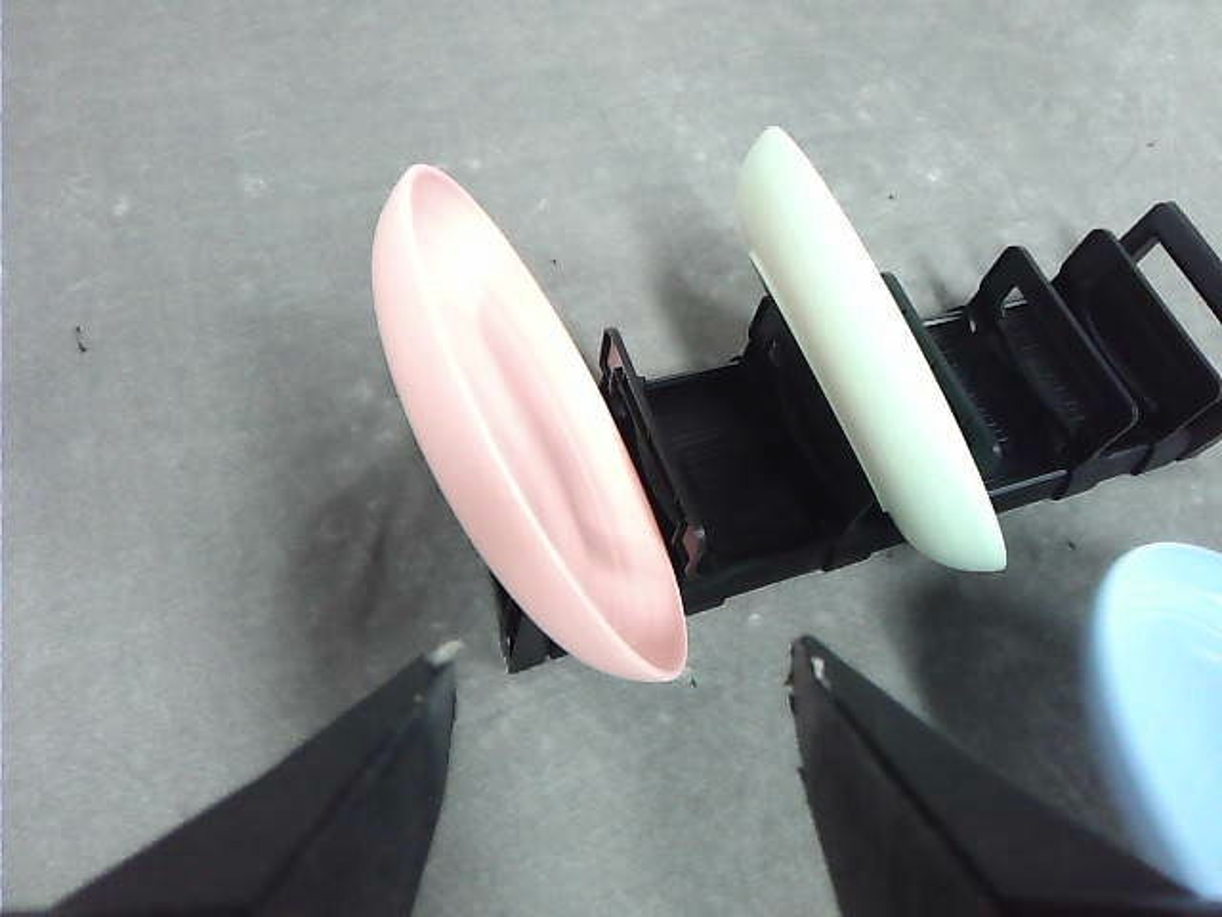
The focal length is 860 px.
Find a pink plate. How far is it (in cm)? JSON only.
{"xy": [527, 430], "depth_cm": 36.8}
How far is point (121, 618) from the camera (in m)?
0.356
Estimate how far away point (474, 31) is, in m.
0.563
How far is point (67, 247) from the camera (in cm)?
43.6
